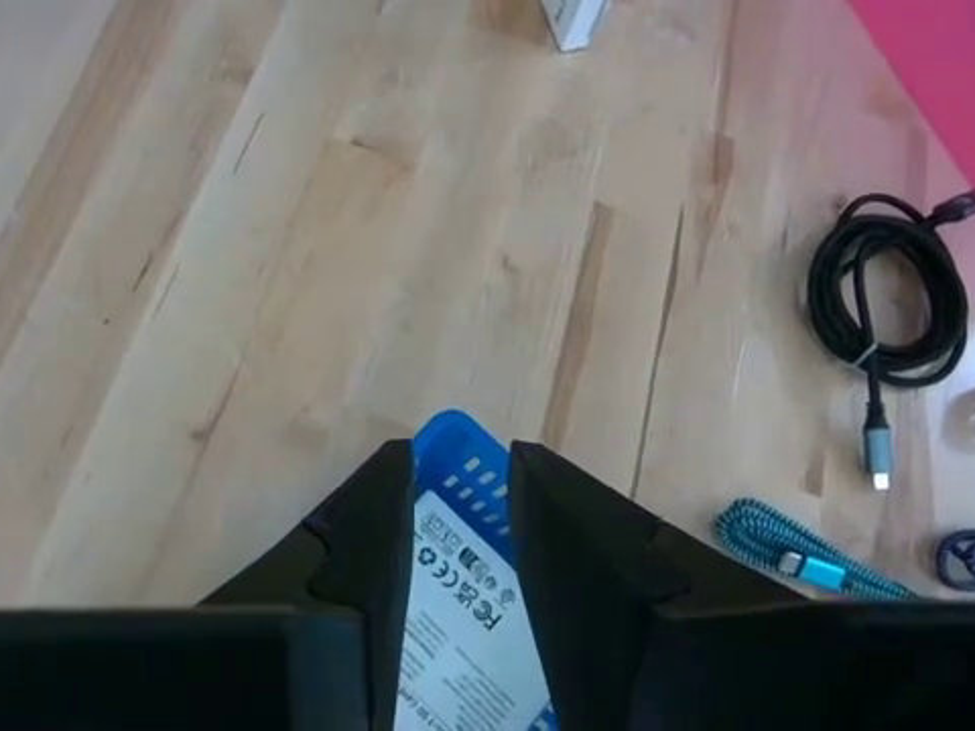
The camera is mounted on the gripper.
**Is there more horizontal room between the pink bin located at (971, 49) and the right edge of the photo than between it and the left edge?**
no

**If you push the pink bin located at (971, 49) toward the centre of the photo, on which side of it are you, right or left?**
right

